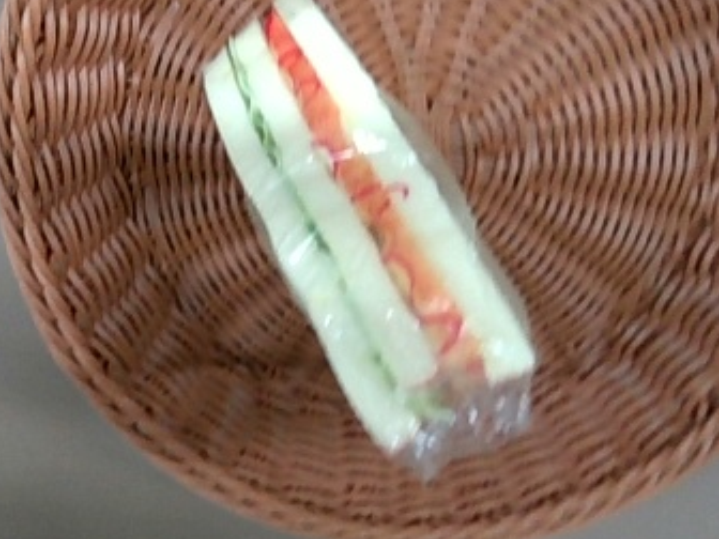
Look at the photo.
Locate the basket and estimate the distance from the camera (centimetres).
x=95, y=296, 29.9 centimetres
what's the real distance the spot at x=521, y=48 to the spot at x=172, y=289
approx. 15.9 centimetres
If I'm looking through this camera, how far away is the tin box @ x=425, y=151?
I can't tell, because I don't see any tin box.
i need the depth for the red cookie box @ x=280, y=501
I can't find the red cookie box in this picture.
